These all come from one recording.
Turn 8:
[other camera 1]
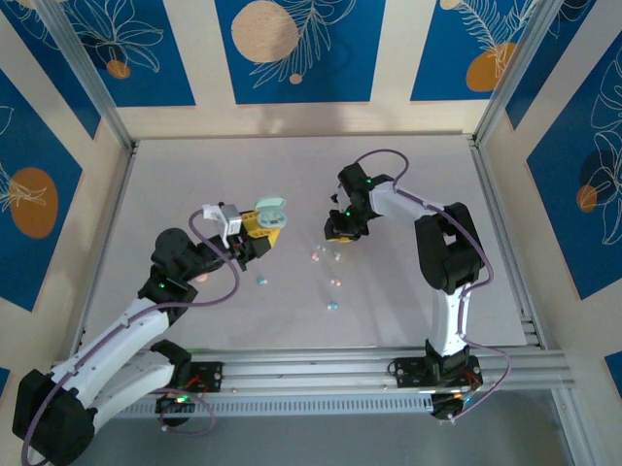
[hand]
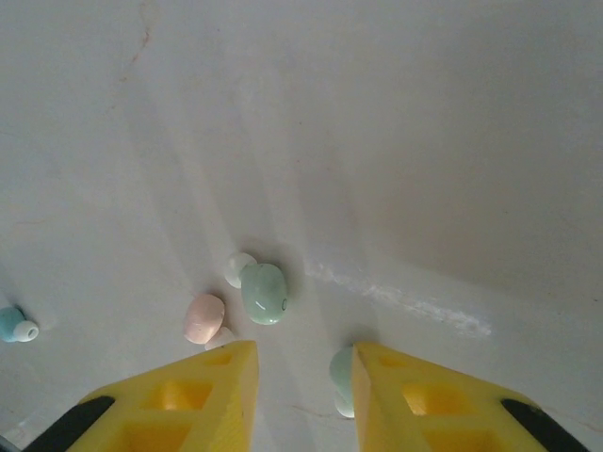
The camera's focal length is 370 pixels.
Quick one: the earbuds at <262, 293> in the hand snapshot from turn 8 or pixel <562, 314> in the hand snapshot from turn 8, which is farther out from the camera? the earbuds at <262, 293> in the hand snapshot from turn 8
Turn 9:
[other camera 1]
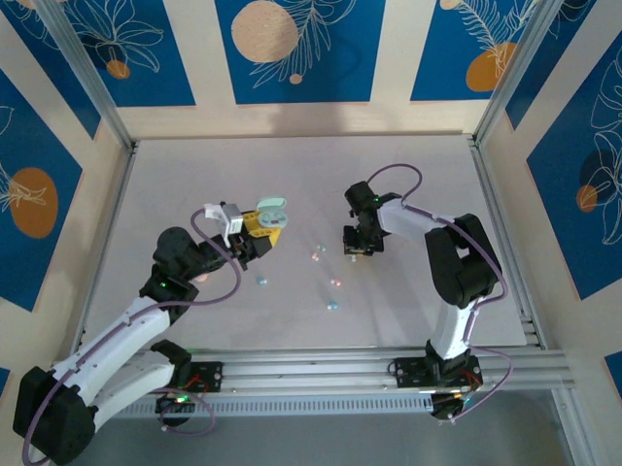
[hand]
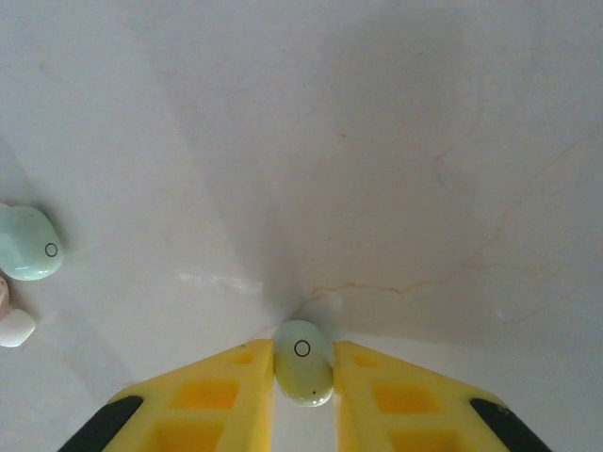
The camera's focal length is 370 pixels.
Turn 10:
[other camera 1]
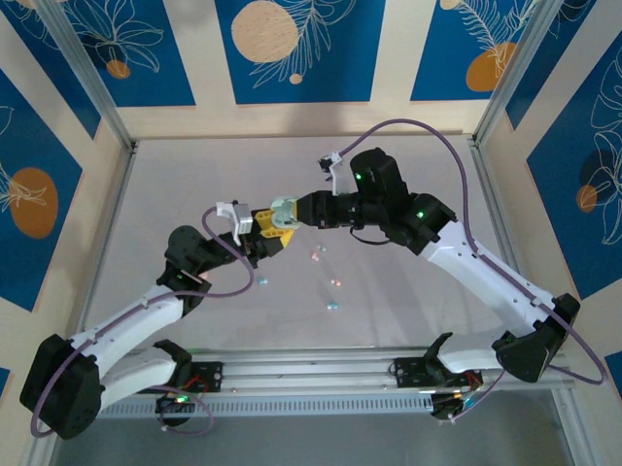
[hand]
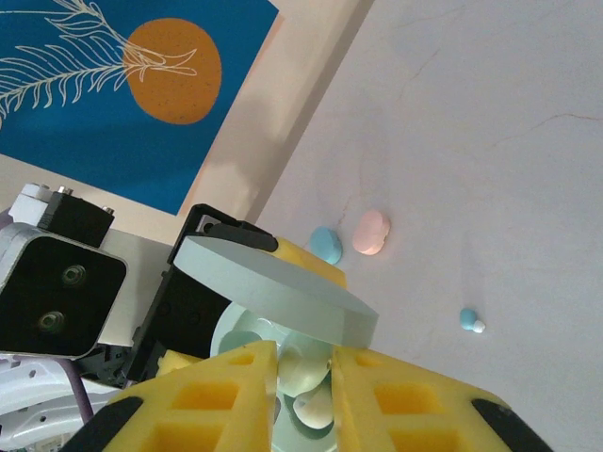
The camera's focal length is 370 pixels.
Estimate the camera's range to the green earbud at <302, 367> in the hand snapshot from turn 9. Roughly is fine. 9 centimetres
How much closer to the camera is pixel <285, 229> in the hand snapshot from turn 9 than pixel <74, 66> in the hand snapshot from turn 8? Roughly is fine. 4 centimetres
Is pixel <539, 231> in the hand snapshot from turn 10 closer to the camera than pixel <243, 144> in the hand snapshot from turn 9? nope
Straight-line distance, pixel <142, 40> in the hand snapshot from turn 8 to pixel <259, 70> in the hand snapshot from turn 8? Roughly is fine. 4 centimetres
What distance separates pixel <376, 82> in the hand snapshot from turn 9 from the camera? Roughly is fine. 8 centimetres
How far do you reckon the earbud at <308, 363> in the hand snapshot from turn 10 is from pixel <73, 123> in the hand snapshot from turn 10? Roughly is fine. 60 centimetres
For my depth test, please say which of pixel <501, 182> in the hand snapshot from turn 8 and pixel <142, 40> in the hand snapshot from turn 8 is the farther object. pixel <142, 40> in the hand snapshot from turn 8
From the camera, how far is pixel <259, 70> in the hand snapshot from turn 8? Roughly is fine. 11 centimetres
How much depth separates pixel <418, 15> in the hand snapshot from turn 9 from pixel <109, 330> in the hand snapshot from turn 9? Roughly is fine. 5 centimetres
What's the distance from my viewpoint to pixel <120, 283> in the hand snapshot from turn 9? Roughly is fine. 11 centimetres
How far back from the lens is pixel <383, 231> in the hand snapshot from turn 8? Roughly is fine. 11 centimetres
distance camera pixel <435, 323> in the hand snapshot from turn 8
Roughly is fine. 11 centimetres
